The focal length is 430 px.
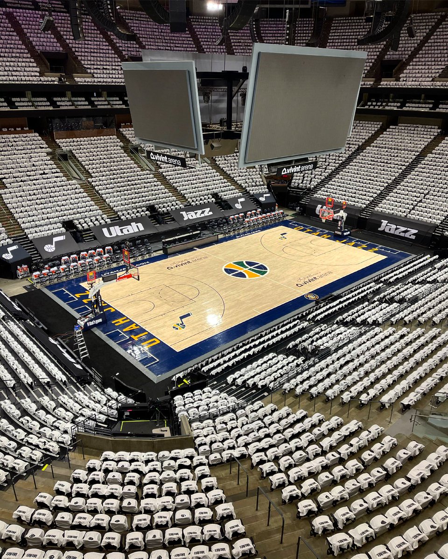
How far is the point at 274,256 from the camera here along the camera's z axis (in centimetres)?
2841

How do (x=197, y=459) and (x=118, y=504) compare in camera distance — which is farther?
(x=197, y=459)

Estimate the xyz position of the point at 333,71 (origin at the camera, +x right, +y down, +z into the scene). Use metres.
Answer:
(3.05, -5.81, 11.98)

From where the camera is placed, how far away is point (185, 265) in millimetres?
27000

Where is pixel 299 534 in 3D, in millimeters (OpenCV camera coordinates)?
(1474, 4967, 8352)

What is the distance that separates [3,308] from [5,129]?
20.2 meters

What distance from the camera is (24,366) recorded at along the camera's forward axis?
15445 millimetres

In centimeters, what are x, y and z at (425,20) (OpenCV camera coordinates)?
(2005, -2580, 4269)

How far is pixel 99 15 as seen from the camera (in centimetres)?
1714

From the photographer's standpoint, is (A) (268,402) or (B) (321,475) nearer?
(B) (321,475)

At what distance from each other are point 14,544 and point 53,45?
40.3m

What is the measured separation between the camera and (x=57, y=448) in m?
10.9

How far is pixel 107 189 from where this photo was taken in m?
32.2

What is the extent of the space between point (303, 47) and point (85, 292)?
1737 cm

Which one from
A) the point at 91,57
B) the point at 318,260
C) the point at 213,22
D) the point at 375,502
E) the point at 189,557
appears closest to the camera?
the point at 189,557

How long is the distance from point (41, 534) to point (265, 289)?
57.5ft

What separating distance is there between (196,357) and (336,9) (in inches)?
1814

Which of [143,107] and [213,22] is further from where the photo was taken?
[213,22]

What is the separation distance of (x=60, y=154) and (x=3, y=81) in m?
6.22

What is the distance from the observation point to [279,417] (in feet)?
41.1

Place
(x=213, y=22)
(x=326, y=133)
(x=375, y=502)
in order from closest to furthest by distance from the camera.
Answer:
(x=375, y=502)
(x=326, y=133)
(x=213, y=22)

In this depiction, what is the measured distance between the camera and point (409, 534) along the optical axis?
25.6 feet

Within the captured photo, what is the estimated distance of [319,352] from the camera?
1652 centimetres
